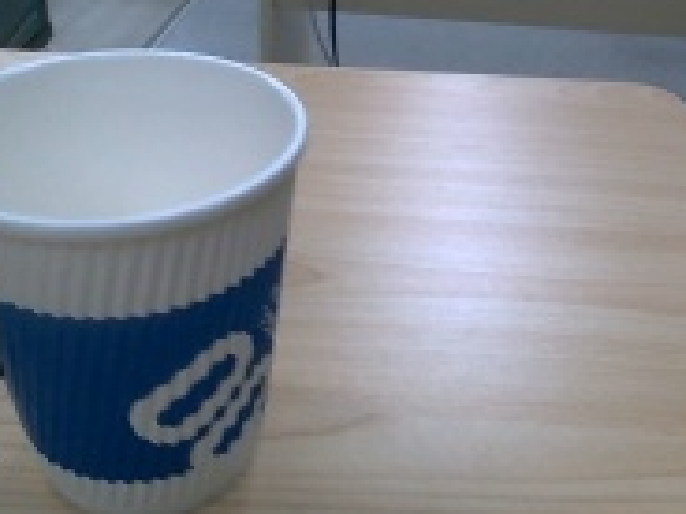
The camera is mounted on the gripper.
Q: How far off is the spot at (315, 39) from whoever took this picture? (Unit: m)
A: Roughly 1.594 m.
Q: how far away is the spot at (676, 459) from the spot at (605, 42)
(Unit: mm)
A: It comes to 2363 mm.
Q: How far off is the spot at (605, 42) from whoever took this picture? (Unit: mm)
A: The camera is 2372 mm from the spot at (605, 42).
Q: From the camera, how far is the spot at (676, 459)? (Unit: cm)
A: 22.0 cm, roughly.
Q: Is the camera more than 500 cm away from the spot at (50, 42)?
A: Nope
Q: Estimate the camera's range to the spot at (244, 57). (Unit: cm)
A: 211.3 cm.
